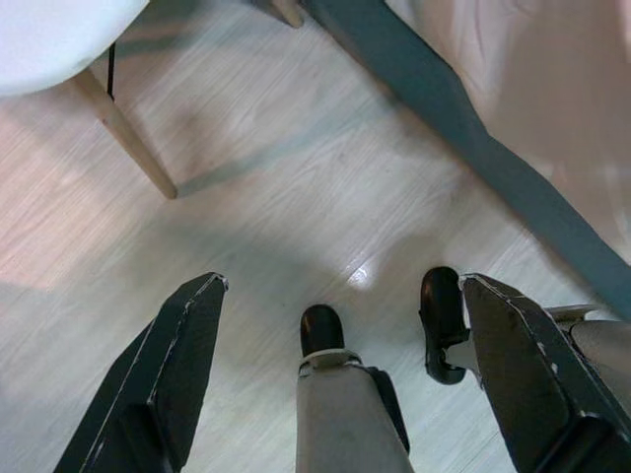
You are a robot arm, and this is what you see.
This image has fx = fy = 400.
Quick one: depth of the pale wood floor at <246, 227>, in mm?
657 mm

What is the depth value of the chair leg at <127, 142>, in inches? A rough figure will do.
18 in

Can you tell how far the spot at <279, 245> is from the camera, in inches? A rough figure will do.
26 in

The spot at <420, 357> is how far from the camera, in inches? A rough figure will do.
26 in

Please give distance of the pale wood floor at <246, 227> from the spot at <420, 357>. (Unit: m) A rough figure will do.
0.36 m

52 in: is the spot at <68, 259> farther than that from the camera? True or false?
false

